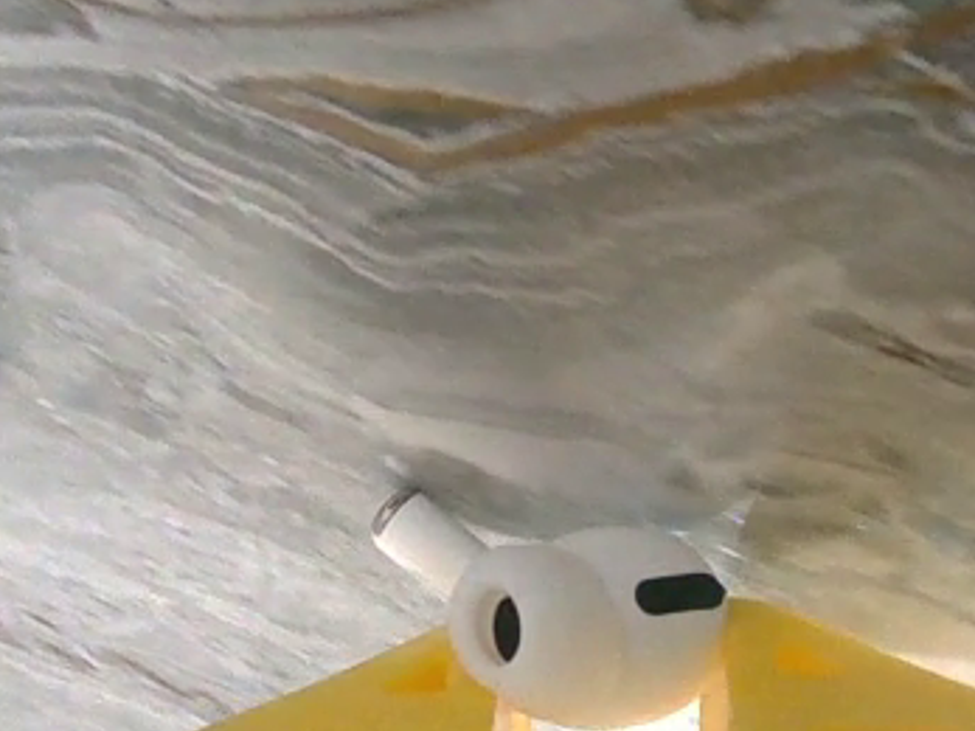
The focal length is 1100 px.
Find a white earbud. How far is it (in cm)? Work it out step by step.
Pixel: (577, 628)
Endpoints: (525, 714), (554, 540)
Size in pixels = sqrt((554 - 525)^2 + (714 - 540)^2) = 176 px
True size ≈ 1.3 cm
Distance from the camera = focal length * true size / size in pixels = 1100 * 1.3 / 176 = 8.1 cm
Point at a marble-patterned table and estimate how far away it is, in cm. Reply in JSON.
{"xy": [880, 1], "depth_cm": 5.6}
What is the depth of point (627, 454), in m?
0.087
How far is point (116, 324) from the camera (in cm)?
9.8
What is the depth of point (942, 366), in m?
0.071
